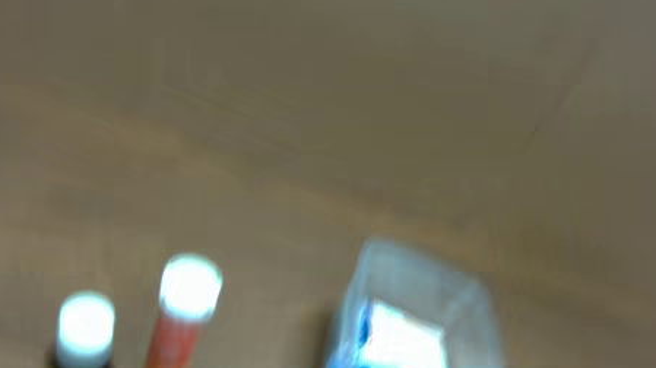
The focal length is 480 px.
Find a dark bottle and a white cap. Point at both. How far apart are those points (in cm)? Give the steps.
Dark bottle: at (82, 365), depth ≈ 26.1 cm
White cap: at (88, 314), depth ≈ 27.2 cm
Offset across the image ≈ 2.7 cm
Depth offset = 27.2 - 26.1 = 1.1 cm
Distance = sqrt(offset across the image^2 + depth offset^2) = sqrt(2.7^2 + 1.1^2) = 2.9 cm
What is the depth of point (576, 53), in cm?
56.9
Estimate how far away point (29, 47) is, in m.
0.589
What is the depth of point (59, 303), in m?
0.402
